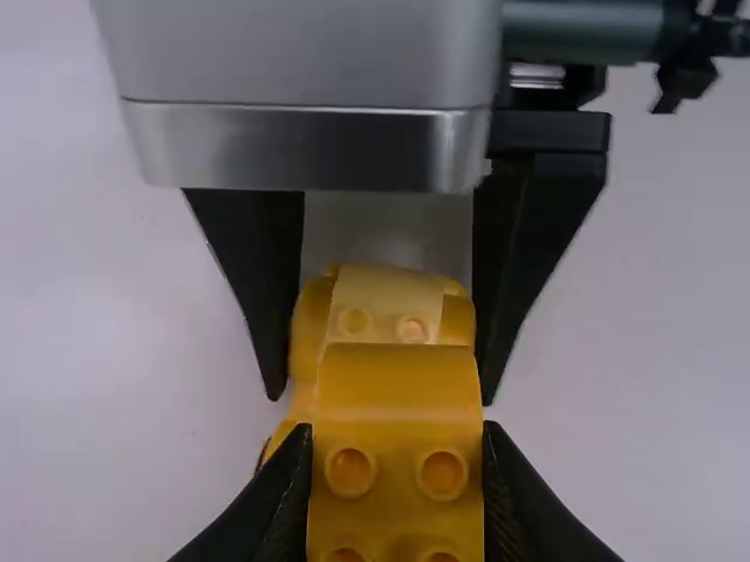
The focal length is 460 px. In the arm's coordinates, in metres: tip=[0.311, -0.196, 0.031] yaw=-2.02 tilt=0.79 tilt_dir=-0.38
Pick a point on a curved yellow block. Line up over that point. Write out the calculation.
Curved yellow block: pixel (400, 386)
Spot straight below the gripper: (387, 451)
Error right in the image ≈ 0.003 m
Error up in the image ≈ 0.012 m
Image right, in the arm's axes = (cos(yaw), sin(yaw)) = (cos(-2.02), sin(-2.02)) = (-0.434, -0.901)
Image up, in the arm's axes = (-sin(yaw), cos(yaw)) = (0.901, -0.434)
Move = error right × image right + error up × image up = 0.003 × (-0.434, -0.901) + 0.012 × (0.901, -0.434) = (0.010, -0.008) m
New position = tip + move = (0.311, -0.196) + (0.010, -0.008) = (0.321, -0.204) m
Length of the move = √(0.010² + (-0.008)²) = 0.013 m
Lined up to begin with (within 0.02 m)? 0.013 < 0.02, so yes
